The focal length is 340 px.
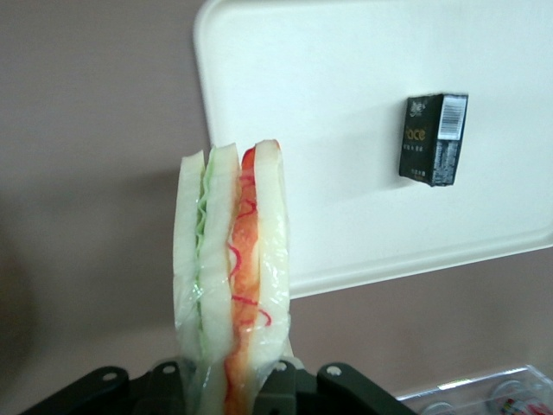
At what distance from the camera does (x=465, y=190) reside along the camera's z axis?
351mm

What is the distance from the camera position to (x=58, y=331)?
31.0 cm

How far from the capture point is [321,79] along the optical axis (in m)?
0.296

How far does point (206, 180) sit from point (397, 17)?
0.268 m

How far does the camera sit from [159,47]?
0.879 ft

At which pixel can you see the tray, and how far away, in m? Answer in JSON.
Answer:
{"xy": [328, 94], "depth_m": 0.300}

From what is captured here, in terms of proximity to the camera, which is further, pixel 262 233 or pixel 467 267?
pixel 467 267

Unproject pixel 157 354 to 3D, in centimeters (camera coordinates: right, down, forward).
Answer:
(-12.1, 14.3, 33.3)

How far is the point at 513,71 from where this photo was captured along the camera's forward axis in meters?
0.328

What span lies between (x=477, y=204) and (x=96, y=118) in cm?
37.9

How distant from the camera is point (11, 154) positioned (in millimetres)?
268

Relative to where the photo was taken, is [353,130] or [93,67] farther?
[353,130]

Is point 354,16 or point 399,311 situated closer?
point 354,16

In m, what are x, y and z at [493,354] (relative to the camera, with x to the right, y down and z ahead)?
(0.267, 0.178, 0.414)

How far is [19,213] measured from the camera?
279 mm

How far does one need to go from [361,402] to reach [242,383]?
0.037 metres

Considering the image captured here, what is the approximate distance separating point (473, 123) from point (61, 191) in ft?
1.277

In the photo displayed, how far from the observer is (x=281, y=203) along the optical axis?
0.120 metres

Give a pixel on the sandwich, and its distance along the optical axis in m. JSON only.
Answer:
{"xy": [231, 277], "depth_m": 0.108}
